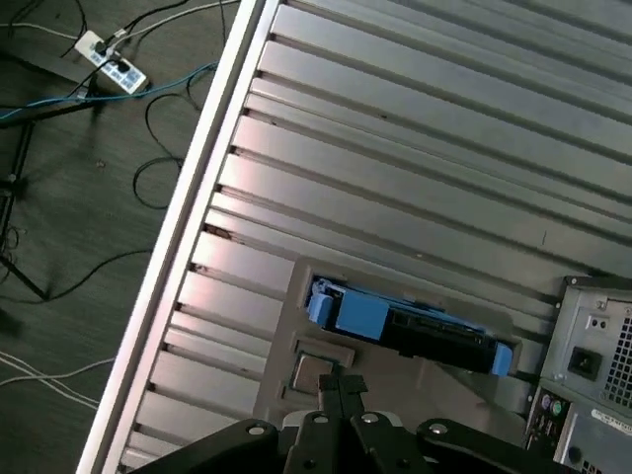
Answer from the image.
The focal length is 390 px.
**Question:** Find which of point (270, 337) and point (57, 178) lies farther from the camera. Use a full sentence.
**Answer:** As for point (270, 337) and point (57, 178), the farther away is point (57, 178).

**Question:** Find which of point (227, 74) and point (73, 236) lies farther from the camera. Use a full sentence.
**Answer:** As for point (227, 74) and point (73, 236), the farther away is point (73, 236).

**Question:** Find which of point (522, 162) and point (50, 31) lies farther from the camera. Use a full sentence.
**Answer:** As for point (522, 162) and point (50, 31), the farther away is point (50, 31).

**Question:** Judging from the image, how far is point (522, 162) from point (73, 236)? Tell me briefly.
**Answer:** Straight-line distance, point (522, 162) to point (73, 236): 125.3 cm.

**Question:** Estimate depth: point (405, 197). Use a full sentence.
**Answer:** Point (405, 197) is at a depth of 38.6 cm.

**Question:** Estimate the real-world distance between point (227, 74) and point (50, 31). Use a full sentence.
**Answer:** The estimated distance from point (50, 31) to point (227, 74) is 122.5 cm.

